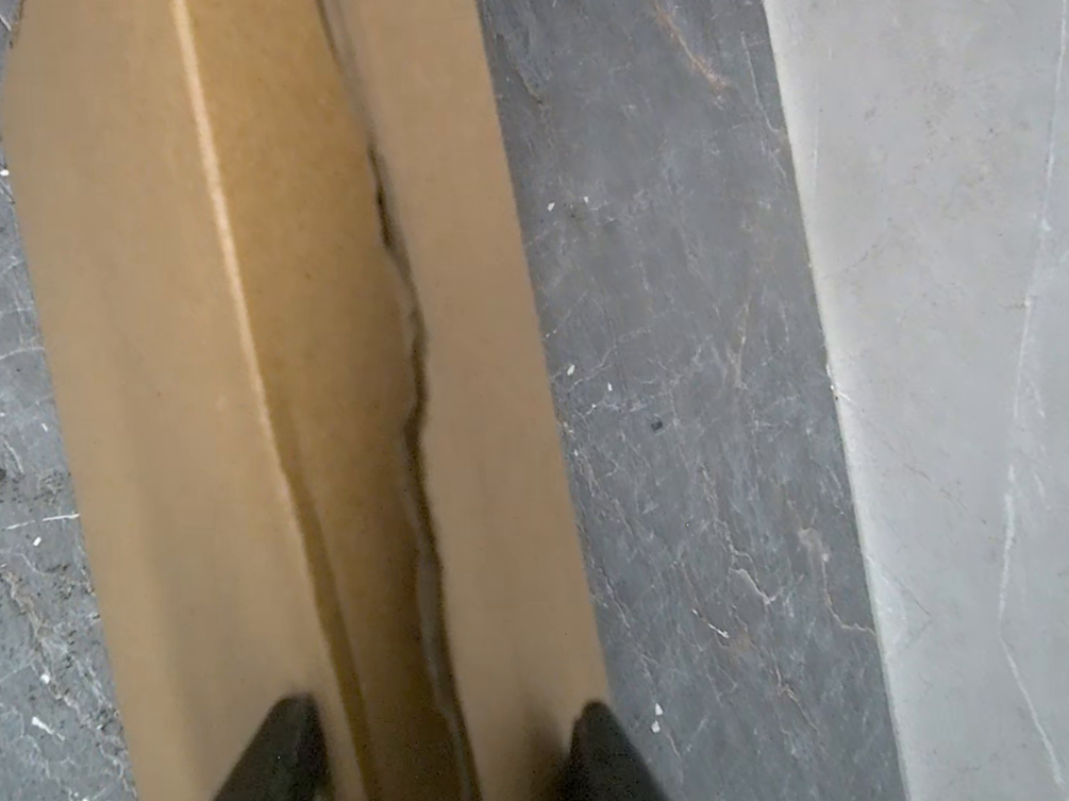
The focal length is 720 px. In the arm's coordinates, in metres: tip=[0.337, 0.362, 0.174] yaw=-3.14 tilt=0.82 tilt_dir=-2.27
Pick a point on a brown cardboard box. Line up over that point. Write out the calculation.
Brown cardboard box: pixel (270, 210)
Spot straight below the gripper: (432, 736)
Gap right in the picture ≈ -0.024 m
Gap up in the picture ≈ 0.062 m
Picture right, in the arm's axes = (cos(yaw), sin(yaw)) = (cos(-3.14), sin(-3.14)) = (-1.000, -0.002)
Picture up, in the arm's axes = (-sin(yaw), cos(yaw)) = (0.002, -1.000)
Move = gap right · picture right + gap up · picture up = -0.024 · (-1.000, -0.002) + 0.062 · (0.002, -1.000) = (0.024, -0.062) m
New position = tip + move = (0.337, 0.362) + (0.024, -0.062) = (0.361, 0.300) m
Length of the move = √(0.024² + (-0.062)²) = 0.066 m
Lined up already (within 0.02 m)? 0.066 ≥ 0.02, so no
